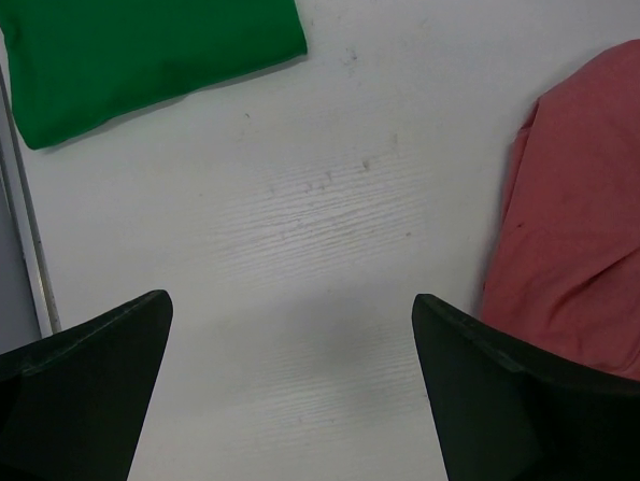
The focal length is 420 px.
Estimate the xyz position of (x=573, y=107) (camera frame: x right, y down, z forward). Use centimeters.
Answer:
(17.0, -8.9, 28.6)

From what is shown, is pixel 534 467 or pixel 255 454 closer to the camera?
pixel 534 467

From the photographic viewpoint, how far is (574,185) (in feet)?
0.93

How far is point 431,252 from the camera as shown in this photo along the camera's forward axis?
0.32m

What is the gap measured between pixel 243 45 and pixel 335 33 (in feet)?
0.24

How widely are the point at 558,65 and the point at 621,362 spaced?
0.22m

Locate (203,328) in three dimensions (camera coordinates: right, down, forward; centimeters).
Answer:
(-9.3, 7.0, 33.0)

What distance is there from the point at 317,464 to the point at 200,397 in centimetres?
10.6

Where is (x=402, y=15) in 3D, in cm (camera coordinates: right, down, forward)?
(6.4, -17.5, 33.2)

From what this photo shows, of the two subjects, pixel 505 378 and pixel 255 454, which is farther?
pixel 255 454

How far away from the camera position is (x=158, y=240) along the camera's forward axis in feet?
1.10

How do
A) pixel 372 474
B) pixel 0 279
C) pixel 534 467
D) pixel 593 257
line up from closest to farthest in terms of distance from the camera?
1. pixel 534 467
2. pixel 593 257
3. pixel 372 474
4. pixel 0 279

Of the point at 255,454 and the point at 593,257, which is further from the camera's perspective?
the point at 255,454

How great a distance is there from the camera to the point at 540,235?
11.29 inches

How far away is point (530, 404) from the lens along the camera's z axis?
75 millimetres

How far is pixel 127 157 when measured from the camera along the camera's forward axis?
13.36 inches

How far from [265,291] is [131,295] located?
11.0cm

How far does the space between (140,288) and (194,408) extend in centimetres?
10.5

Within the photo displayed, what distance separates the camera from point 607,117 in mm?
282

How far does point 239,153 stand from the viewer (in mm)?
334

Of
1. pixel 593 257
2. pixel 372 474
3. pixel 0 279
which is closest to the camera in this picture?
pixel 593 257

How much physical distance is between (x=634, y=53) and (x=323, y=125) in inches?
8.35

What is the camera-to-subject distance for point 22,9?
0.33 m
